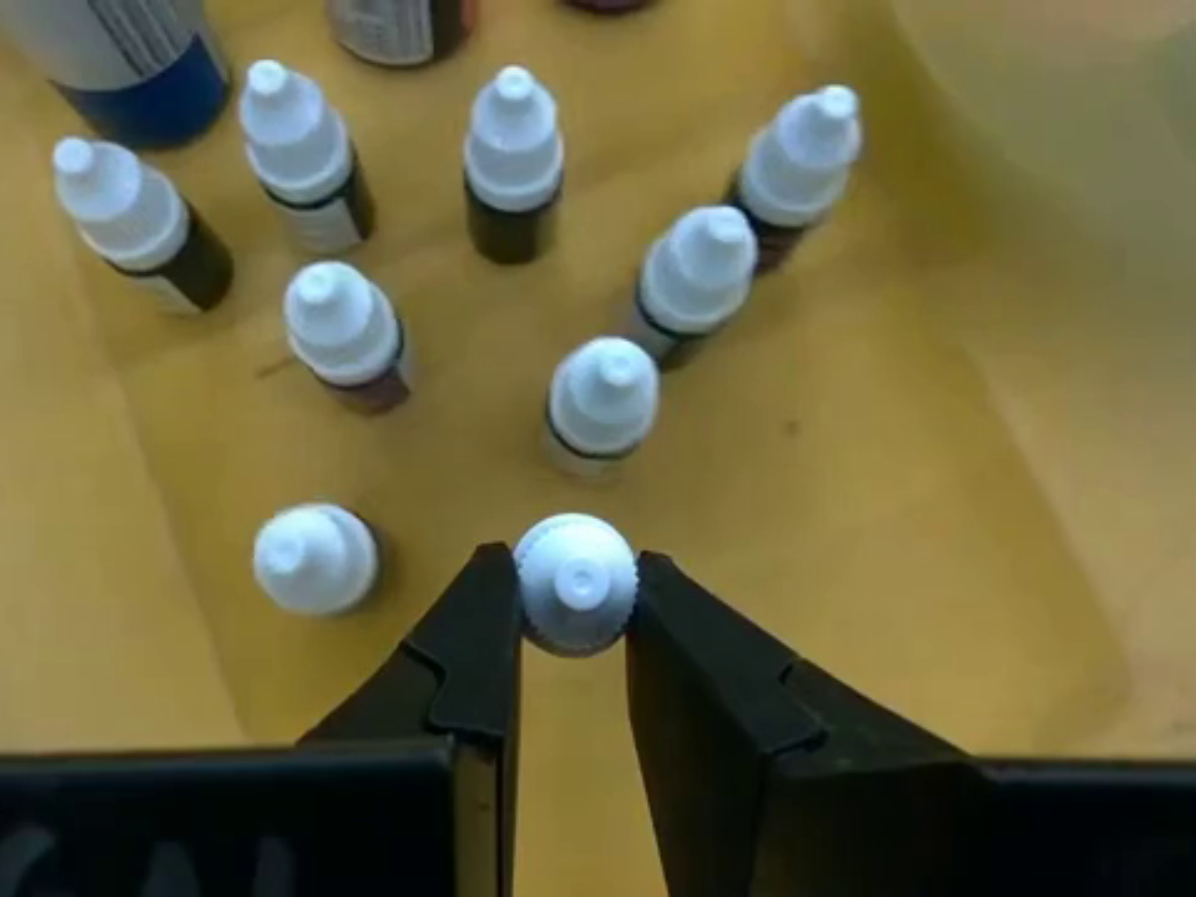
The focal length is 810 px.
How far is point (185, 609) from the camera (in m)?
0.157
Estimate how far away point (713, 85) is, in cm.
17.9
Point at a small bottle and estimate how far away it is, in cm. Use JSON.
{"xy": [140, 225], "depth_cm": 13.4}
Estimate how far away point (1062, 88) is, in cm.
17.2
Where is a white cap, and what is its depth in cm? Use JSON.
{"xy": [517, 140], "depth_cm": 13.1}
